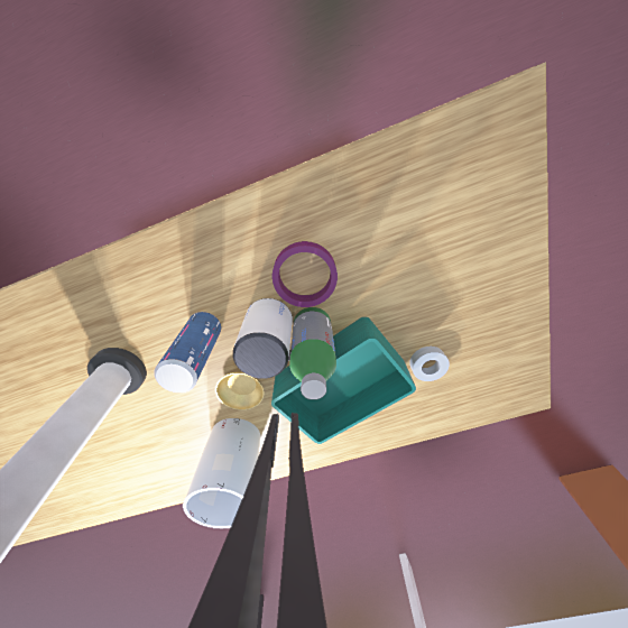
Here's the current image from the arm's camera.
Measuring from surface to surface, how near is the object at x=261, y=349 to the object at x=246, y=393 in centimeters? 6.5
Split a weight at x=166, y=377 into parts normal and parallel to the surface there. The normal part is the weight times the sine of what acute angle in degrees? 90
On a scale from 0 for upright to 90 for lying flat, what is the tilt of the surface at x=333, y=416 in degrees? 0
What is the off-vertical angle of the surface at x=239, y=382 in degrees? 90
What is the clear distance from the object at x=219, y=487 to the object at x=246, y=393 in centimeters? 5.0
